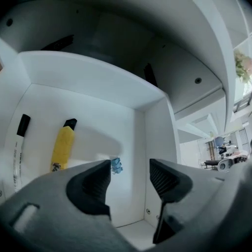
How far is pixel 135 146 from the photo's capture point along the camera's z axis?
16.4cm

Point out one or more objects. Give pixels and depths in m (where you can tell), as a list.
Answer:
- yellow box cutter (62, 146): 0.098 m
- marker (19, 147)
- open drawer (157, 132): 0.148 m

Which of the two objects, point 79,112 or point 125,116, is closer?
point 79,112

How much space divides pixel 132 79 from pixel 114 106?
2.95 inches

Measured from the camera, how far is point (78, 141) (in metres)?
0.120

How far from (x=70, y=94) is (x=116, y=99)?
0.336ft

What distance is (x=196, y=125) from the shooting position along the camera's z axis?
0.182 metres

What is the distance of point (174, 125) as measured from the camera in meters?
0.119

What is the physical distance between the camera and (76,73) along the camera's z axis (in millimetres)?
100

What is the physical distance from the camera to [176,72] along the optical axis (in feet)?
0.473

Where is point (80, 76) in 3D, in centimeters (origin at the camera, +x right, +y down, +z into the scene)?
(-8.1, -8.7, 10.5)

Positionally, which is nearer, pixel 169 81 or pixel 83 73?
pixel 83 73

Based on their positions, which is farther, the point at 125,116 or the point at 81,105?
the point at 125,116

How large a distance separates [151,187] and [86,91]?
0.249 m

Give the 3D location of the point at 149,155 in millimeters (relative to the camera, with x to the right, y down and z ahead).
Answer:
(52, 67, 154)

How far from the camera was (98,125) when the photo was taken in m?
0.143

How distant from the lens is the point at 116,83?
0.401 feet

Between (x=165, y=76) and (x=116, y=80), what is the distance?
0.165 meters
